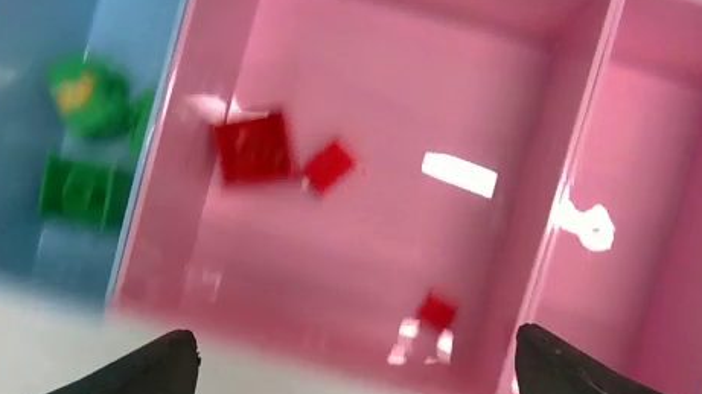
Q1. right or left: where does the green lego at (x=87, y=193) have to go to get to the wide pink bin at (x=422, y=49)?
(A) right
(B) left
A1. (A)

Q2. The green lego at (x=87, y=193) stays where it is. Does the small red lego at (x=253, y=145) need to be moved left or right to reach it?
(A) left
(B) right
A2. (A)

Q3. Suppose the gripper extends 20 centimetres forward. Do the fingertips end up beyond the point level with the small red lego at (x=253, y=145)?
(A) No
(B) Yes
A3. (B)

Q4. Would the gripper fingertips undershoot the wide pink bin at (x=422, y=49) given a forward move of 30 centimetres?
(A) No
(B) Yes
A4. (A)

